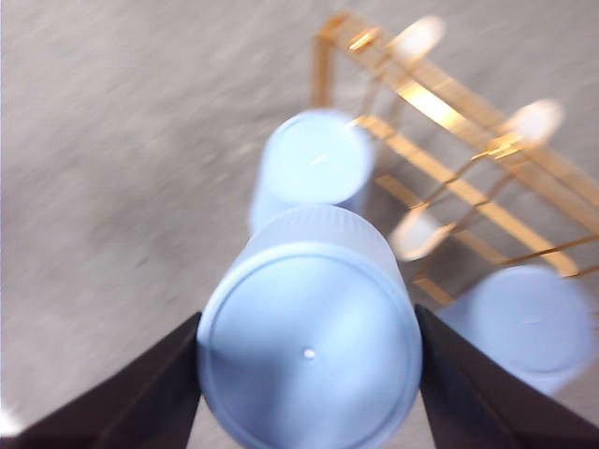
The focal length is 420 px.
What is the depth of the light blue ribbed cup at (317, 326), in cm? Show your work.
Actual size ≈ 5.4 cm
Edges: (199, 326), (417, 326)
Size in the image = 417 - 199 = 218 px
Depth = focal length × actual size / size in the image = 420 × 5.4 / 218 = 10.4 cm
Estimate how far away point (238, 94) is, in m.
0.410
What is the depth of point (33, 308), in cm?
35.9
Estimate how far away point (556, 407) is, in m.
0.074
